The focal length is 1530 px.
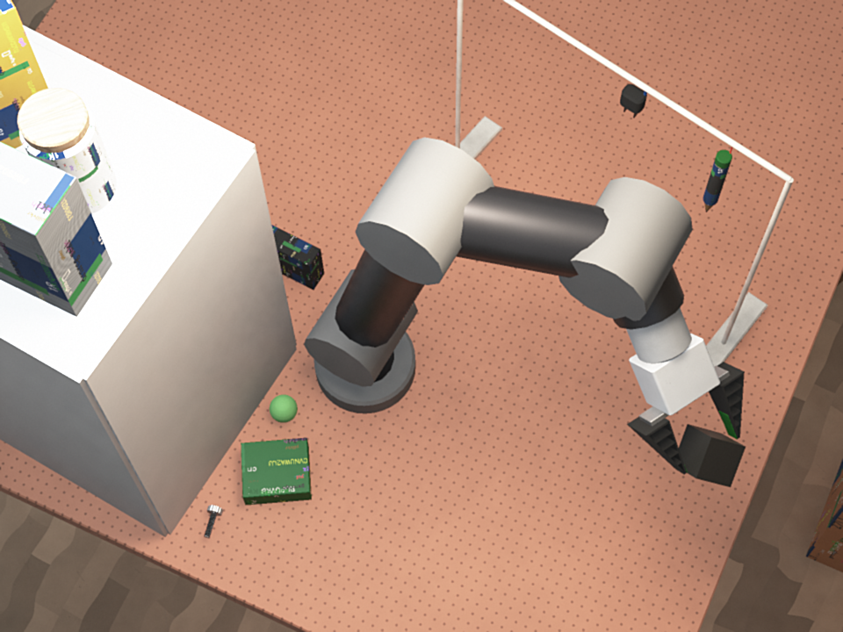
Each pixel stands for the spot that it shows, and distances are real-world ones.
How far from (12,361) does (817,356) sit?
183.3cm

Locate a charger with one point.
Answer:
(632,99)

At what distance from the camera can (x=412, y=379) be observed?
6.296 feet

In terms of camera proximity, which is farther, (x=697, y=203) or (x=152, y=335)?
(x=697, y=203)

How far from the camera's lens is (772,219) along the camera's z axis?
1.644 meters

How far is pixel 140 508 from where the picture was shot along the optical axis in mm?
1780

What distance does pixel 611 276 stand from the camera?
145.3 centimetres

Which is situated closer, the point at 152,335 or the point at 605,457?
the point at 152,335

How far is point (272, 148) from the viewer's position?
208.3cm

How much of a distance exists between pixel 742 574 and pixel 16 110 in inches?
67.86

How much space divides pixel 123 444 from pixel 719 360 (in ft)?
2.538

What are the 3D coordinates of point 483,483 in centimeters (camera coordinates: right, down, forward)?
(7.6, 20.5, 187.7)

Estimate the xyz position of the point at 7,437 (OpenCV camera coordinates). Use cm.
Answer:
(-50.5, 14.8, 186.8)

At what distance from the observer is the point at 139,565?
2.756 metres

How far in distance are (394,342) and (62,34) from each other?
73.2 cm

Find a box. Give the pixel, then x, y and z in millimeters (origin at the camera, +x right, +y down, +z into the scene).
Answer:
(276, 471), at (-176, 189, 1854)

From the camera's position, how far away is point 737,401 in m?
1.588

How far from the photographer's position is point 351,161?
2073 mm

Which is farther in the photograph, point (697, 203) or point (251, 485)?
point (697, 203)
